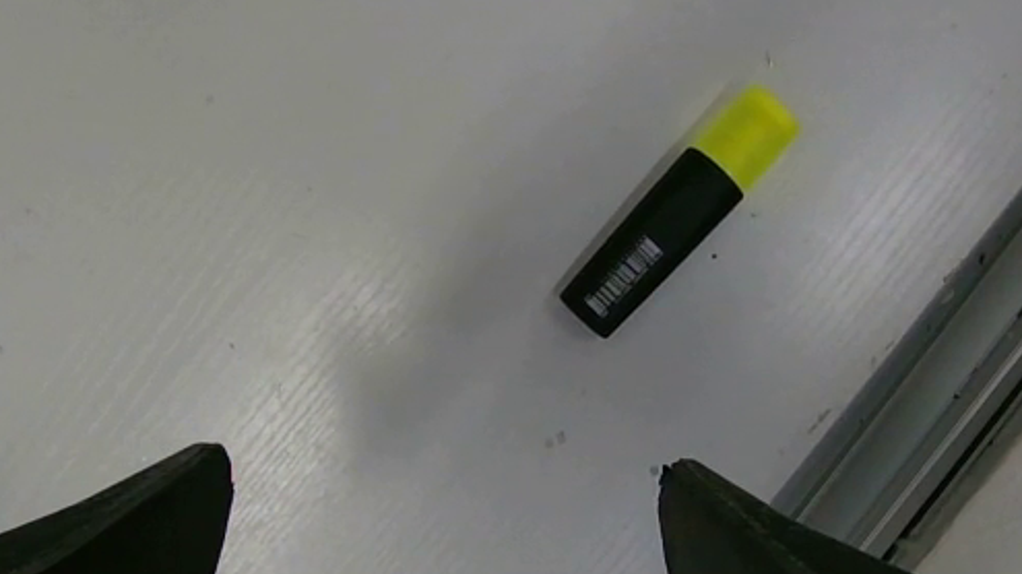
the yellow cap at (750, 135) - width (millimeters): 33
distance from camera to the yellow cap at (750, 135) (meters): 0.291
